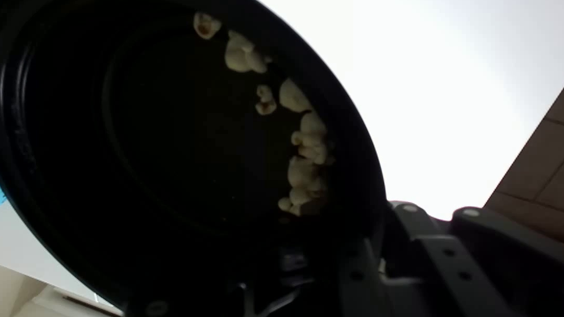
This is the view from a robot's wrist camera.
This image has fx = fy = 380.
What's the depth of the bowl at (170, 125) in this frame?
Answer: Roughly 19.1 cm.
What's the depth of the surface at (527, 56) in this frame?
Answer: Roughly 44.1 cm.
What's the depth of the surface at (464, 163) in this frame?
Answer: Roughly 53.2 cm.
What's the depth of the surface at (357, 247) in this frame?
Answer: Roughly 10.7 cm.
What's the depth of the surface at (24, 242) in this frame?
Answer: Roughly 40.9 cm.
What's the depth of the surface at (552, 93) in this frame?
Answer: Roughly 45.8 cm.
